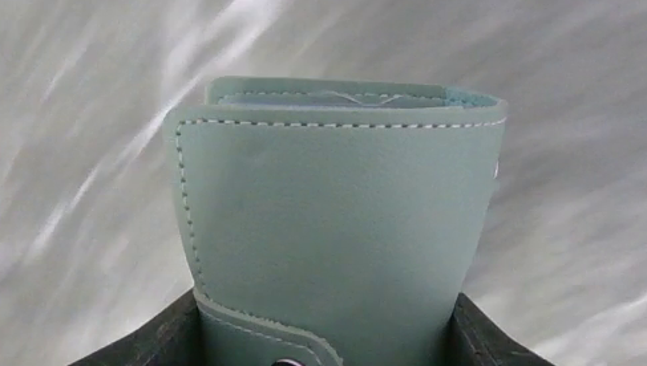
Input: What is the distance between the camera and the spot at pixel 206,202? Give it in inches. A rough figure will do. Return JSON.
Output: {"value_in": 4}
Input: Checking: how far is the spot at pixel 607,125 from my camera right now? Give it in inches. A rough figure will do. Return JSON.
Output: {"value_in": 8}
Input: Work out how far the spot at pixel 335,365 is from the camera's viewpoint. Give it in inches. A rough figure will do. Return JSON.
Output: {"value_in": 4}
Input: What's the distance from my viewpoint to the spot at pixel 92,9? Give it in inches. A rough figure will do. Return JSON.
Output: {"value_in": 8}
